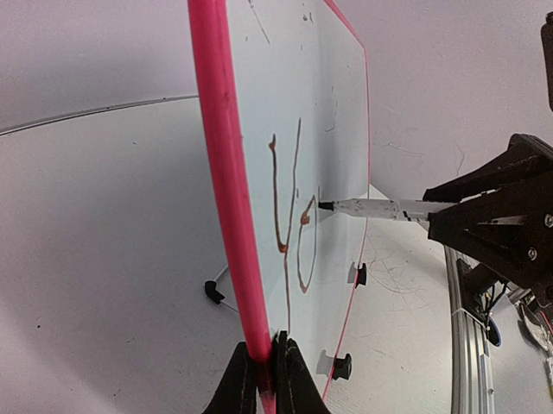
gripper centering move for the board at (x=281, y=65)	0.3cm right; 8.9cm up
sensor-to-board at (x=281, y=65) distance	8.4cm
